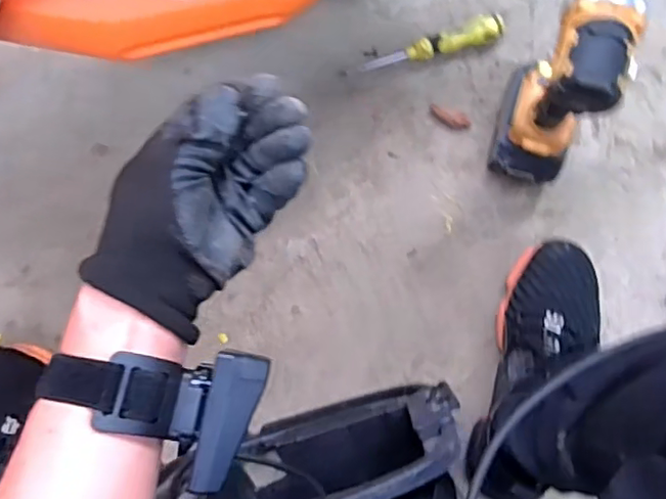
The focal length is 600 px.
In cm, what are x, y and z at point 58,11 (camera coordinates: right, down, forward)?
(-21.9, -19.2, 47.7)

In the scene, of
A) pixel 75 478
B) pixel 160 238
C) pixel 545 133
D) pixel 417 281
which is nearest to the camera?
pixel 75 478

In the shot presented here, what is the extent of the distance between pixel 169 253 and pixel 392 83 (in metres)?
0.487

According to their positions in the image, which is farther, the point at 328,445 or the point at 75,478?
the point at 328,445

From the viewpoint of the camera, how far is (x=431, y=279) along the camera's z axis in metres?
0.688

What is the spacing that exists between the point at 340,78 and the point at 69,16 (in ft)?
1.082

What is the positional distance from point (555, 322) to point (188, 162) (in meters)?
0.423

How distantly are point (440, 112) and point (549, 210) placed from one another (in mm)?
173

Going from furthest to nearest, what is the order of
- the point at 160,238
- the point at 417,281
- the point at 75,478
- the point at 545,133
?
the point at 417,281 → the point at 545,133 → the point at 160,238 → the point at 75,478

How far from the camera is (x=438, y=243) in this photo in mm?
692

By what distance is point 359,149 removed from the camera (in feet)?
2.338

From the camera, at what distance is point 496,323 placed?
659 mm

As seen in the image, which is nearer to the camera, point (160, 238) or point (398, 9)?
point (160, 238)

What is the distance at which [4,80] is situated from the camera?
75.5cm

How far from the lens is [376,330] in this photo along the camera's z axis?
0.688m

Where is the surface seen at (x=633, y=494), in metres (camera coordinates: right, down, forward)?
(0.143, 0.115, 0.288)

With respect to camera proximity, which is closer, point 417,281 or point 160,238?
point 160,238

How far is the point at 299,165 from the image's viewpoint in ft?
1.058

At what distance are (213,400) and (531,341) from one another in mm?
362

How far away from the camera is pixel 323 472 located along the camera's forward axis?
62.8 centimetres

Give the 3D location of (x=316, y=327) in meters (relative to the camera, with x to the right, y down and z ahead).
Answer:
(-0.017, 0.087, 0.698)

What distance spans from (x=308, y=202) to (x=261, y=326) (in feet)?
0.500

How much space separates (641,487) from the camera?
0.285 meters
